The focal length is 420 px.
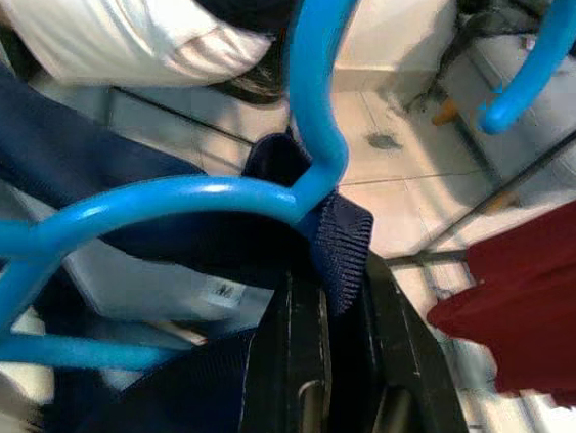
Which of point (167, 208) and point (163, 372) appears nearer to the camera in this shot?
point (167, 208)

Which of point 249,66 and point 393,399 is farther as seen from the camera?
point 249,66

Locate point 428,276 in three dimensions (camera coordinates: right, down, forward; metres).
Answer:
(0.328, 0.140, 0.971)

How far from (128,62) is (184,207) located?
1.901ft

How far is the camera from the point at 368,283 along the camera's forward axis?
0.079 m

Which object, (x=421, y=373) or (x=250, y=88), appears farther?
(x=250, y=88)

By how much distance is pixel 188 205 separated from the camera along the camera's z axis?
0.079 m

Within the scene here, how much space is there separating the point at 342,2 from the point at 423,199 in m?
1.130

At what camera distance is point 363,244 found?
0.273 ft

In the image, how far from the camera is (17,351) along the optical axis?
0.341 feet

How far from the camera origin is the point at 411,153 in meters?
1.210

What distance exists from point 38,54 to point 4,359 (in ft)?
2.113

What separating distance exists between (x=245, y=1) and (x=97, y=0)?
0.192 metres

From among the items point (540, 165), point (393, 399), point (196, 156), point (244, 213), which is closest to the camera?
point (393, 399)

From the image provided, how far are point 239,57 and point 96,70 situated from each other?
0.218 m

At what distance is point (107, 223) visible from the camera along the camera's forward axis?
0.262 ft

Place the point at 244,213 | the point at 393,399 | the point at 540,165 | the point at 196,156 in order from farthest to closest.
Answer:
the point at 196,156, the point at 540,165, the point at 244,213, the point at 393,399

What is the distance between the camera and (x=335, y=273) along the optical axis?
7.8 cm

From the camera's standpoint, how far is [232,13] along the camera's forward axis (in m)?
0.548

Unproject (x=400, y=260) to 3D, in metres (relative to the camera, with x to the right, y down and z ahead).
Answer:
(0.240, 0.093, 0.886)

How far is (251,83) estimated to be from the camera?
25.88 inches

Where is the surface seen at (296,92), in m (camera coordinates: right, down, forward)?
(0.001, -0.023, 0.075)
